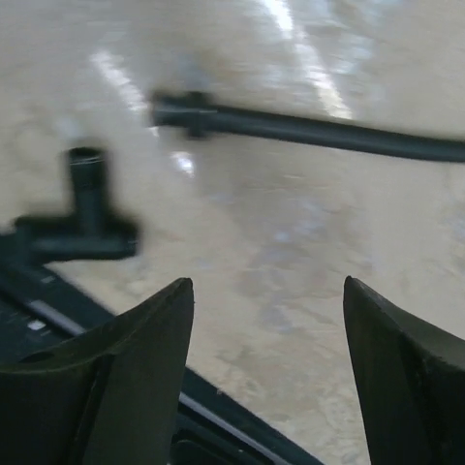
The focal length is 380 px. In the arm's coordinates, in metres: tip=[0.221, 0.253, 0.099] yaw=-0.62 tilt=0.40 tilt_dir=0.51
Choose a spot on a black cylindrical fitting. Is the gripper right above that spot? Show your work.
Black cylindrical fitting: pixel (191, 111)
Going straight down, the gripper lands at: (242, 194)
Offset right in the picture ≈ -0.025 m
Offset up in the picture ≈ 0.054 m
Picture right, in the arm's axes = (cos(yaw), sin(yaw)) = (cos(-0.62), sin(-0.62)) = (0.814, -0.581)
Picture up, in the arm's axes = (-sin(yaw), cos(yaw)) = (0.581, 0.814)
Move = offset right × picture right + offset up × picture up = -0.025 × (0.814, -0.581) + 0.054 × (0.581, 0.814) = (0.011, 0.058) m
Goal = tip + move = (0.221, 0.253) + (0.011, 0.058) = (0.232, 0.311) m
Distance to move = √(0.011² + 0.058²) = 0.059 m
Lined up (within 0.02 m)? 0.059 ≥ 0.02, so no
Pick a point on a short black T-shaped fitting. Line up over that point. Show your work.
Short black T-shaped fitting: pixel (87, 234)
Going straight down, the gripper lands at: (242, 194)
Offset right in the picture ≈ -0.086 m
Offset up in the picture ≈ -0.009 m
Picture right, in the arm's axes = (cos(yaw), sin(yaw)) = (cos(-0.62), sin(-0.62)) = (0.814, -0.581)
Picture up, in the arm's axes = (-sin(yaw), cos(yaw)) = (0.581, 0.814)
Move = offset right × picture right + offset up × picture up = -0.086 × (0.814, -0.581) + (-0.009) × (0.581, 0.814) = (-0.075, 0.043) m
Goal = tip + move = (0.221, 0.253) + (-0.075, 0.043) = (0.146, 0.296) m
Distance to move = √((-0.075)² + 0.043²) = 0.086 m
Lined up before the move (within 0.02 m)? 0.086 ≥ 0.02, so no
